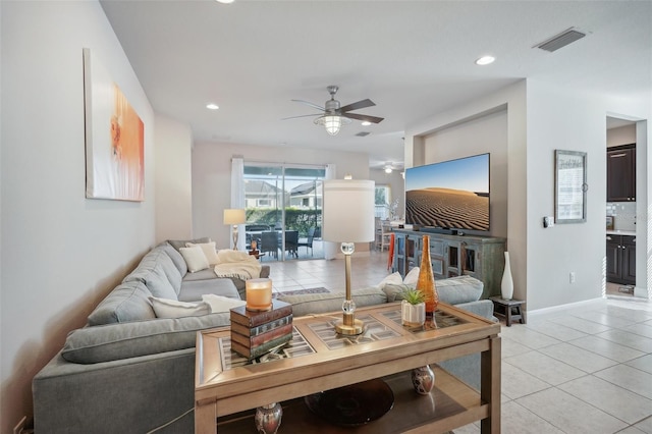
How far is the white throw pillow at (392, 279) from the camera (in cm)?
206.1
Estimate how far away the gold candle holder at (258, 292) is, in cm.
115.3
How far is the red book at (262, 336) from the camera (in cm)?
113.9
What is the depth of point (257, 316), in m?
1.148
